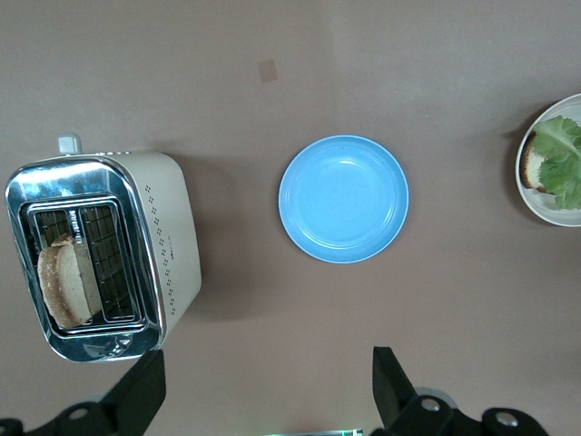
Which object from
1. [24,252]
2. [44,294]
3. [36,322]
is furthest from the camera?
[36,322]

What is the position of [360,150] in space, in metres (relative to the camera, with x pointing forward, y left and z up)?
(0.531, -0.102, 0.108)

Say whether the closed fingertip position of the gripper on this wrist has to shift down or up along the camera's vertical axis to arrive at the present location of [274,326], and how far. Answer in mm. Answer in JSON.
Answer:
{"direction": "down", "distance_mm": 120}

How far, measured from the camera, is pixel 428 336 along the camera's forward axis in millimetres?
609

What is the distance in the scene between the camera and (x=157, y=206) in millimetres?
430

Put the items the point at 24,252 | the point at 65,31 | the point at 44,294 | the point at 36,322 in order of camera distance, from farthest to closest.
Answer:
the point at 36,322 → the point at 65,31 → the point at 24,252 → the point at 44,294

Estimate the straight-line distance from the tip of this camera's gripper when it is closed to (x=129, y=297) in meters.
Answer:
0.334

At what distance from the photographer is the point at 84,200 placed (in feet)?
1.260

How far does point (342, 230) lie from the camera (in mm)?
562

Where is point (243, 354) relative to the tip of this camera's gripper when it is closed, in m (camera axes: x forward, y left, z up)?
(0.461, 0.078, -0.174)

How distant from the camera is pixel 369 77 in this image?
52.3 centimetres

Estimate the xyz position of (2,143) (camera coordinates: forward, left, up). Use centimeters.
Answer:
(55.4, 46.2, 12.5)

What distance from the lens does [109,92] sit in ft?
1.755

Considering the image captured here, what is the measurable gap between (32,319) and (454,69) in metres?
0.814

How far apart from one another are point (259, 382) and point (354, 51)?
577 mm

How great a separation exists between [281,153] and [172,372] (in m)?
0.441

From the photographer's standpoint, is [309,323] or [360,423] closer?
[309,323]

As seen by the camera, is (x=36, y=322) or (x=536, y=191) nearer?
(x=536, y=191)

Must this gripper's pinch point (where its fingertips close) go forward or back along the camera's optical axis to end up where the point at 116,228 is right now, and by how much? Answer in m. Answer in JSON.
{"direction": "forward", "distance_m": 0.229}

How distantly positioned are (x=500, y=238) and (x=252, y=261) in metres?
0.407

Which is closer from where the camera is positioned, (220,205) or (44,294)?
(44,294)

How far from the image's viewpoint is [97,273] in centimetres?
41.5

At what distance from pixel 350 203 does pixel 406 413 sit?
1.519 ft

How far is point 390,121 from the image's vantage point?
0.535 meters

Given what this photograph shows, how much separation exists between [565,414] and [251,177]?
70.2 centimetres

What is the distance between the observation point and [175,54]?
0.521 m

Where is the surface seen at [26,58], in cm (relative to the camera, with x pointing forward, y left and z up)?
(52.7, 40.2, 24.6)
